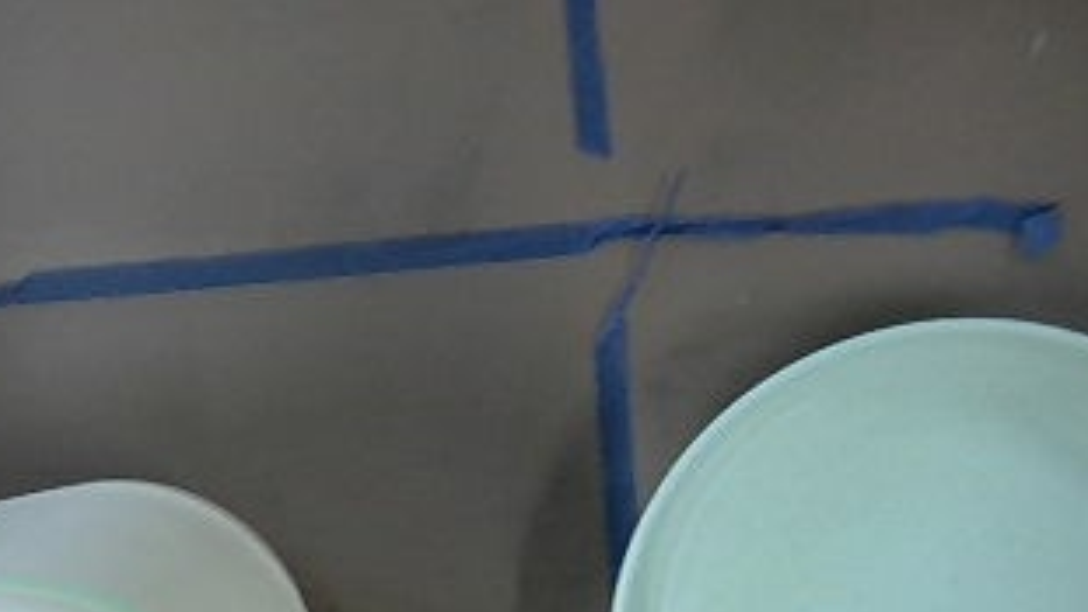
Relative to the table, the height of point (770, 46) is 0.0 centimeters.
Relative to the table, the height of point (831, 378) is 1.5 centimeters.
